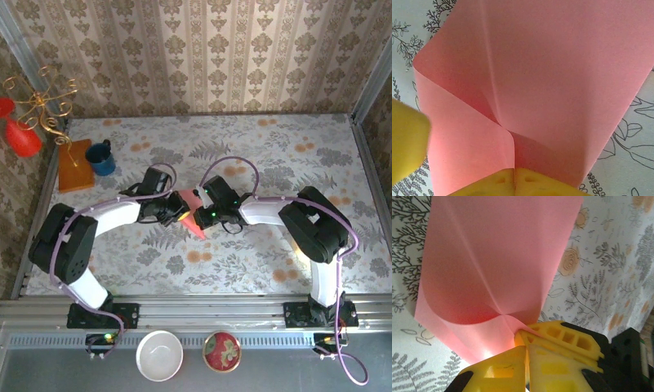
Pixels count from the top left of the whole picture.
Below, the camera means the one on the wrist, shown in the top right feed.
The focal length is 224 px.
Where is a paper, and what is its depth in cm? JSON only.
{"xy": [567, 61], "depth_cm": 9.1}
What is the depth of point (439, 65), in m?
0.118
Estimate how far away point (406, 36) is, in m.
0.131
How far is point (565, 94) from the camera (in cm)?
9.1
